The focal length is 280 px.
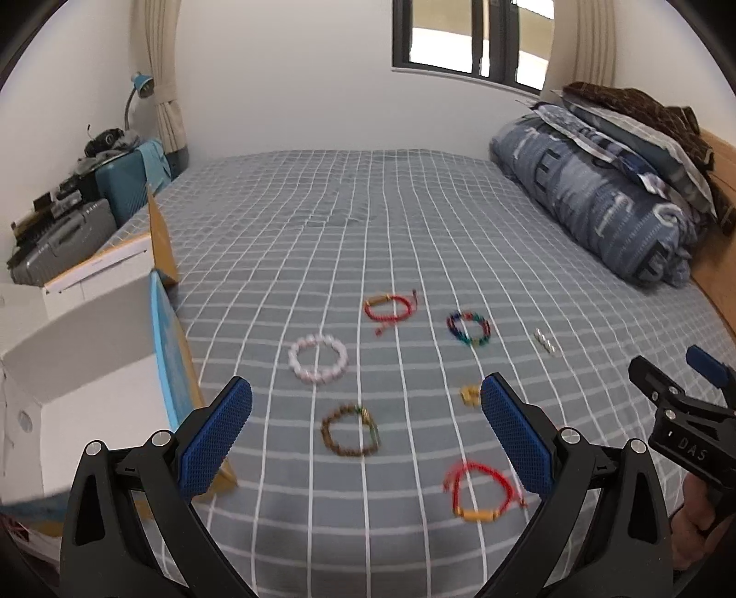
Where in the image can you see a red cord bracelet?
(480, 492)

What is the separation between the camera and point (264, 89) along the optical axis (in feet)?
2.887

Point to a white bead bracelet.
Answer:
[317, 358]

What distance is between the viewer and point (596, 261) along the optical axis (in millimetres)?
576

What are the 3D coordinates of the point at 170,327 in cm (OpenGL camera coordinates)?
(-21.5, -2.7, -25.7)

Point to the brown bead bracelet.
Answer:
(349,432)

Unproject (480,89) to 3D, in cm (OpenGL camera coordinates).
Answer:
(48.1, 90.1, -87.3)

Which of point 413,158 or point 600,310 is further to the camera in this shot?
point 413,158

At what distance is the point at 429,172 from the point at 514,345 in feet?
2.595

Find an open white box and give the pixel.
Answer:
(88, 350)

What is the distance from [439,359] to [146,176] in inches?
48.39

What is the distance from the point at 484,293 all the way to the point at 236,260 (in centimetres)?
46.3

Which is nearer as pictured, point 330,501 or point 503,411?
point 503,411

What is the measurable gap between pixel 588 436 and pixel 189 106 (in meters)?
1.638

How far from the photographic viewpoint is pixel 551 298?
1.426 ft

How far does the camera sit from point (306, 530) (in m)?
0.180

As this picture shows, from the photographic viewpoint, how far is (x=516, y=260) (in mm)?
548

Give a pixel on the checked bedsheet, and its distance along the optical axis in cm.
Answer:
[369,229], 63.6 cm

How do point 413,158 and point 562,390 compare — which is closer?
point 562,390

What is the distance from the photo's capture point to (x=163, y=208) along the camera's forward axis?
0.761 meters

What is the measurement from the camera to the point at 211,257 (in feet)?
1.728

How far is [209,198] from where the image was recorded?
2.637 ft
